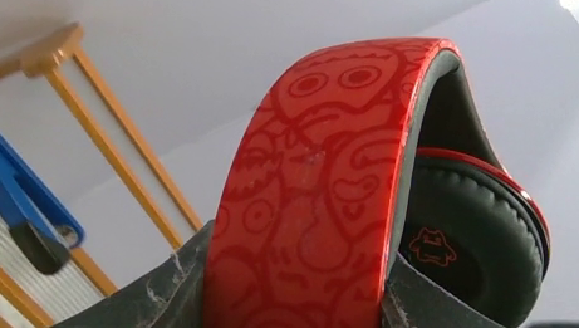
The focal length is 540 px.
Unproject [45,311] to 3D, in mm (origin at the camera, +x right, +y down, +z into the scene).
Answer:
(-248, 150, 567)

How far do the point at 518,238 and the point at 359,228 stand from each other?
0.394 feet

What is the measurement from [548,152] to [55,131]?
0.720 meters

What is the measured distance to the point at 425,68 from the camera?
12.0cm

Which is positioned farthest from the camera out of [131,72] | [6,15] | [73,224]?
[131,72]

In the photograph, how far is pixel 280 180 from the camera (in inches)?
4.16

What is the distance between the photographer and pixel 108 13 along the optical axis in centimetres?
54.6

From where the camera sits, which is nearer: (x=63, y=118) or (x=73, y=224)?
(x=73, y=224)

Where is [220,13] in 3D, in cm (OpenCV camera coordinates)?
(-7.8, -17.1, 62.3)

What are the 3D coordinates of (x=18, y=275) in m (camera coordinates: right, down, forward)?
(-0.267, 0.110, 0.548)

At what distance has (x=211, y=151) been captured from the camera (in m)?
0.948

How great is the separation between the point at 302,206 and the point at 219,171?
845mm

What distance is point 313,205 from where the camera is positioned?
0.332 feet

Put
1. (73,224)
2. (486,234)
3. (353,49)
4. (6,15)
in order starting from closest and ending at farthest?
(353,49) < (486,234) < (6,15) < (73,224)

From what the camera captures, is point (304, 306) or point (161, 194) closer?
point (304, 306)

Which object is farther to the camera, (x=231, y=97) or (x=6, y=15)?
(x=231, y=97)

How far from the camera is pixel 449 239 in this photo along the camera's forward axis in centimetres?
20.0

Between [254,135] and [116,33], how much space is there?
20.21 inches

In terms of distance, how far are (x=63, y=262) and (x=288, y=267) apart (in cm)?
53.0

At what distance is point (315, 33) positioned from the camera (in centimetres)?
76.4

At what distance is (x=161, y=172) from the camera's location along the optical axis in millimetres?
609

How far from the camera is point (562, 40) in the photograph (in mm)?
863

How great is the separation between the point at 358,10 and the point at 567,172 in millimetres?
410
